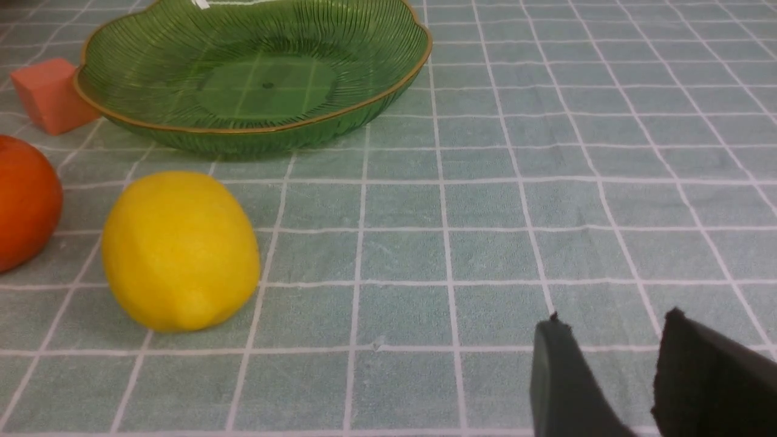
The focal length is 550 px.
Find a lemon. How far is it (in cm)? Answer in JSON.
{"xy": [182, 266], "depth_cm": 23.4}
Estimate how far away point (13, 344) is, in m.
0.26
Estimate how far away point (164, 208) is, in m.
0.24
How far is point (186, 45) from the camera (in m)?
0.47
